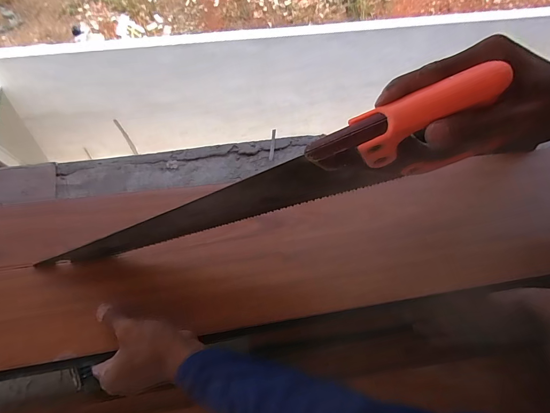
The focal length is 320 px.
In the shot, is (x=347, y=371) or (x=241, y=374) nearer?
(x=241, y=374)

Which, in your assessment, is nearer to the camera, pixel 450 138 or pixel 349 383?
pixel 450 138

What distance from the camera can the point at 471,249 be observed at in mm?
447

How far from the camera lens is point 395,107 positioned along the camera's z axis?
0.24 metres

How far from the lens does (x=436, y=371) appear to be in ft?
1.41

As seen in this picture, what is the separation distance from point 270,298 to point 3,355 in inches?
11.50

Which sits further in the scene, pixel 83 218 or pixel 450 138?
pixel 83 218

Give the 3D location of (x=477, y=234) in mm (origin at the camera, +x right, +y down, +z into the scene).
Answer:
(286, 39, 458)

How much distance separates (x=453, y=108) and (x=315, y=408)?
24.3 cm

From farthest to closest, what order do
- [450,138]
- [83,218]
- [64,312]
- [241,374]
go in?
[83,218] → [64,312] → [241,374] → [450,138]

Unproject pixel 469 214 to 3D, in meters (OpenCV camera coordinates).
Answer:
(0.283, 0.011, 0.473)

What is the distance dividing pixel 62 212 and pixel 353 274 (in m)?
0.39

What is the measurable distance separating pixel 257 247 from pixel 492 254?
1.052 feet

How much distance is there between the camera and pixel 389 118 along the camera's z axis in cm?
24.0

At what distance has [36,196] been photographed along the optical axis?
0.53 metres

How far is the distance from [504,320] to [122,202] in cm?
53.7

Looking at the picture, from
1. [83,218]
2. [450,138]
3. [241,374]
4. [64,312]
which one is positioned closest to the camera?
[450,138]

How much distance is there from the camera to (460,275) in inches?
16.82

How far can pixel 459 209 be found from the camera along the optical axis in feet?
1.56

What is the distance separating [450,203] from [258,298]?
312 mm

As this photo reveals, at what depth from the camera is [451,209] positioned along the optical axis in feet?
1.55

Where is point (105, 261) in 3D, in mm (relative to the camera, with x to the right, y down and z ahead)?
(-210, 68, 399)

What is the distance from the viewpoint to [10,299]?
370 mm
